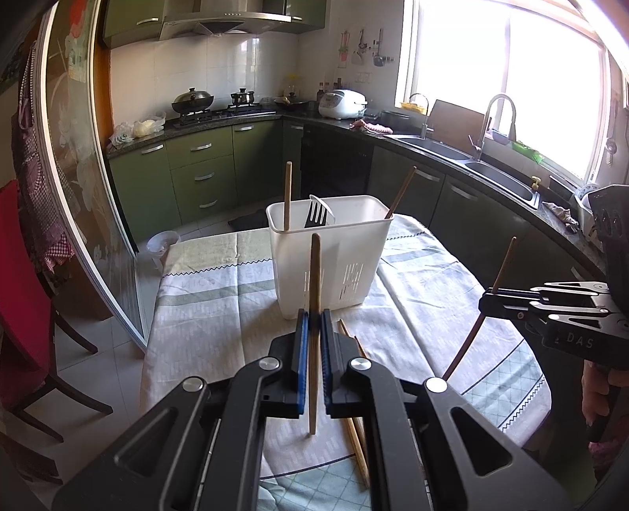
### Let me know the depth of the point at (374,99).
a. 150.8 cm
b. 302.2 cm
a. 150.8 cm

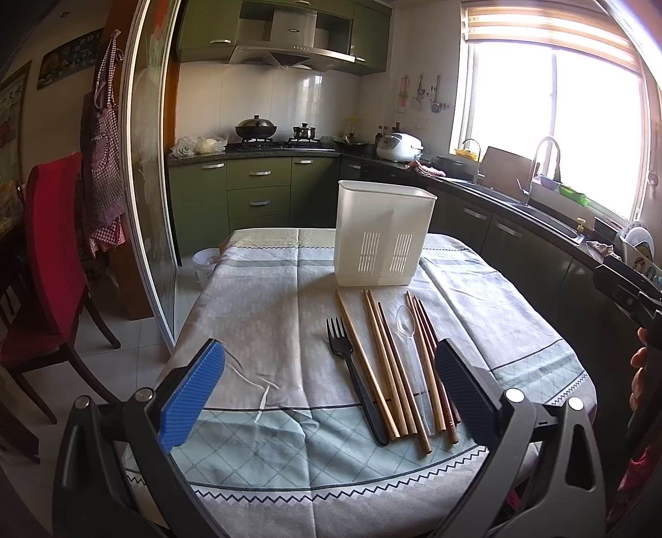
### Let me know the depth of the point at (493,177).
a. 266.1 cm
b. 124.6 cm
b. 124.6 cm

